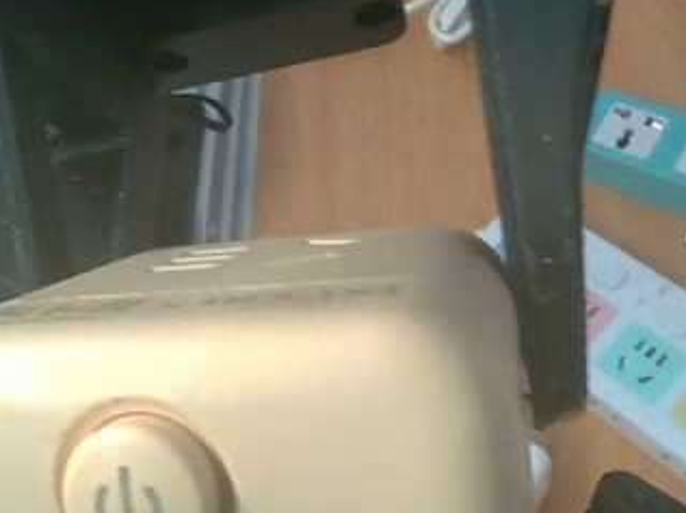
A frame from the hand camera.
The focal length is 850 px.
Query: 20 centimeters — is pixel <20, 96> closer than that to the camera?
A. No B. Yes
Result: B
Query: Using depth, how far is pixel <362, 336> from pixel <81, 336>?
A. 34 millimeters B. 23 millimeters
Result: B
